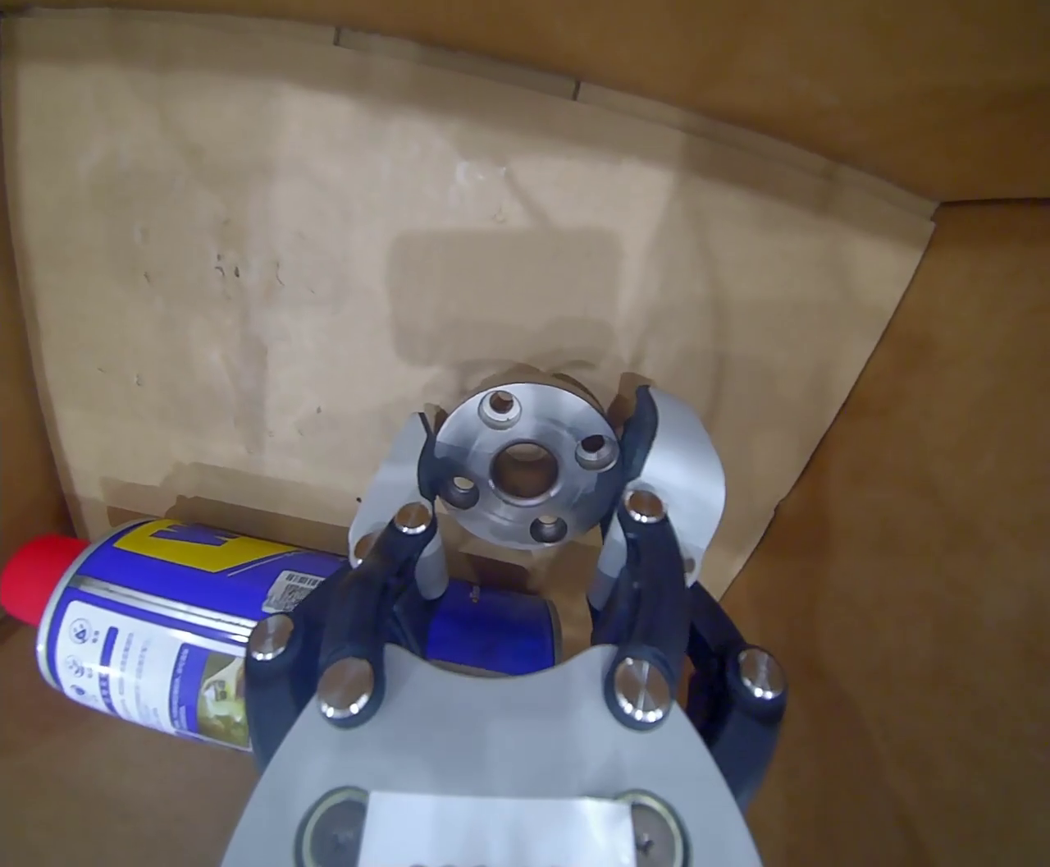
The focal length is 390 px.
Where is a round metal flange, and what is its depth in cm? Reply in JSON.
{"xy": [525, 471], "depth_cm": 11.4}
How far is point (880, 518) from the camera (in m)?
0.102
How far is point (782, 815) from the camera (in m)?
0.099
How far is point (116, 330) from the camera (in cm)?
12.7
